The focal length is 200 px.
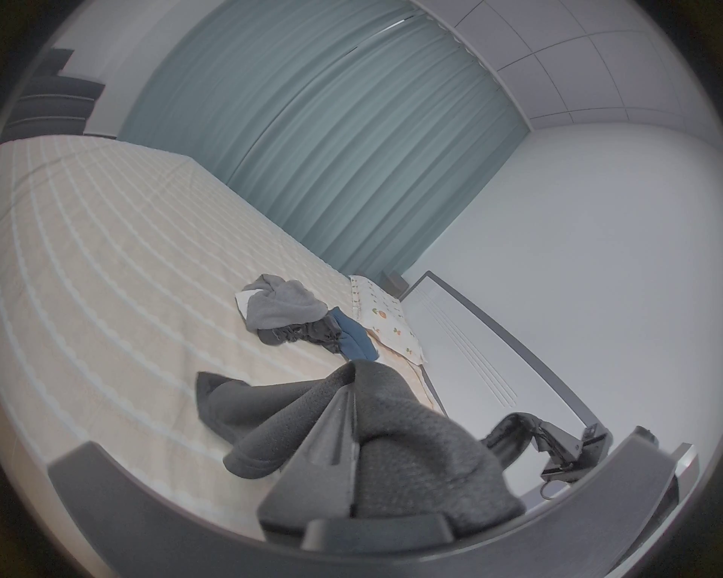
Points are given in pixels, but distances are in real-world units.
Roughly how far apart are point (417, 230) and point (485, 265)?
0.77 meters

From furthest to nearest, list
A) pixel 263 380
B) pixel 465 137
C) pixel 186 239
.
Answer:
pixel 465 137, pixel 186 239, pixel 263 380

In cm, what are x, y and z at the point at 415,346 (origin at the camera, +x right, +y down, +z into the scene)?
(29.0, 30.8, 99.5)

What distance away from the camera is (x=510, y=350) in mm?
659

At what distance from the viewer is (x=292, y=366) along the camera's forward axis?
1.416 feet

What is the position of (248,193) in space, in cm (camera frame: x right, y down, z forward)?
(-89.4, -75.8, 132.8)

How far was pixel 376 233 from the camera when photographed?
165.3 centimetres

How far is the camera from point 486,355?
0.73 metres

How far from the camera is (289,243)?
114.0 centimetres

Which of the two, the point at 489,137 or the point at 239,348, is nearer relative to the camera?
the point at 239,348

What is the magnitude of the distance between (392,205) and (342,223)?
1.490ft

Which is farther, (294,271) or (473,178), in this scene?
(473,178)

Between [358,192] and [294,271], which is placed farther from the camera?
[358,192]

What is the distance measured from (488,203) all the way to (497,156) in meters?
0.65

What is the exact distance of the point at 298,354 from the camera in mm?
479

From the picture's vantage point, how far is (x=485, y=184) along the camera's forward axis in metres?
1.57

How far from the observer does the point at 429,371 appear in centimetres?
91.8

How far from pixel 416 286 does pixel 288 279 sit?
1038 millimetres

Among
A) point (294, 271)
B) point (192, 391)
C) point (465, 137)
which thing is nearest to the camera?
point (192, 391)

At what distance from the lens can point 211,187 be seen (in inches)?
33.82

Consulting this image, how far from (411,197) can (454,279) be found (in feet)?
2.66

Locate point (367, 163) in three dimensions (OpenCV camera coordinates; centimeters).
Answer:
(5.4, -99.0, 138.6)

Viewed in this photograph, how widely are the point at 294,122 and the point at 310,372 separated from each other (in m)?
1.68
